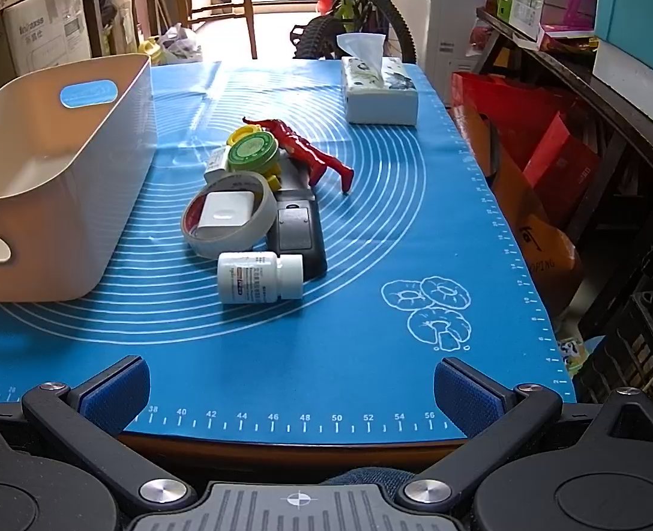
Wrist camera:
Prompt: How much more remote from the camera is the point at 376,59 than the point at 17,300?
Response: 7.7 inches behind.

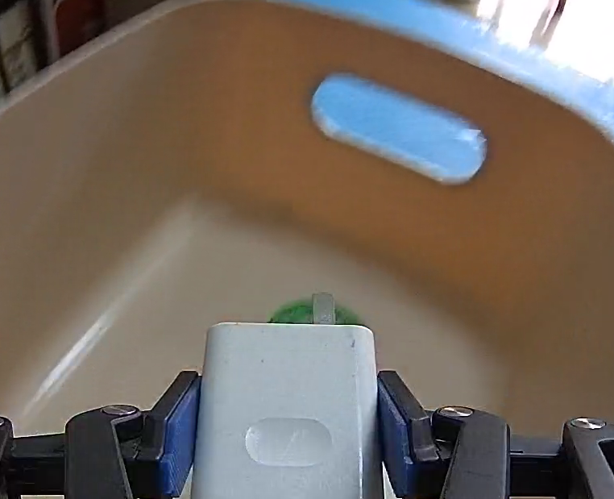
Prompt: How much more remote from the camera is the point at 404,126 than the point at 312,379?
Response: 10.8 inches behind.

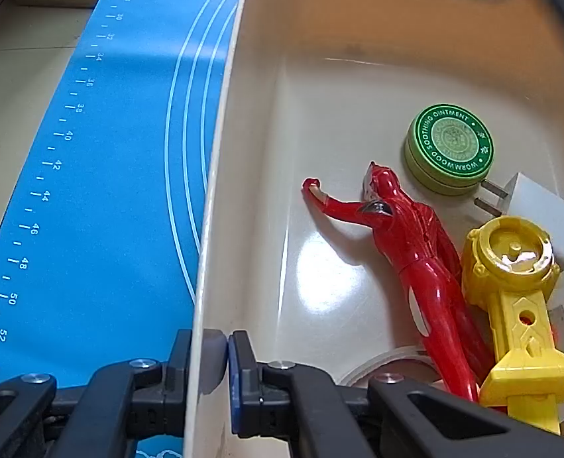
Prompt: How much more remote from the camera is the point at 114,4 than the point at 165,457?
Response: 4.2 inches behind.

